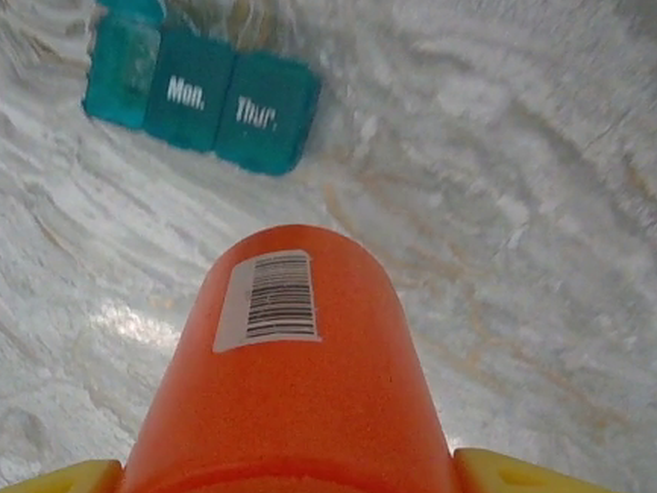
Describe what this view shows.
A smooth orange object with a white barcode sticker fills the lower middle of the view, with yellow gripper parts on either side of it. Behind it, a teal box with compartments marked Mon. and Thur. lies on a grey and white marble-patterned surface.
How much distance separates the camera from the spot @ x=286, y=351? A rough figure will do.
~4 inches
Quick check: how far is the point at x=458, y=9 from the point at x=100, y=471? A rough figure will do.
~7 inches
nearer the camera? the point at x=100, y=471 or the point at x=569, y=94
the point at x=100, y=471
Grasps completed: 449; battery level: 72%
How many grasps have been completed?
449 grasps have been completed.
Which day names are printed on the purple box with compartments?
The box is teal rather than purple, and the day names that can be read on it are Mon. and Thur.
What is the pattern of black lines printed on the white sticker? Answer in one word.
Barcode
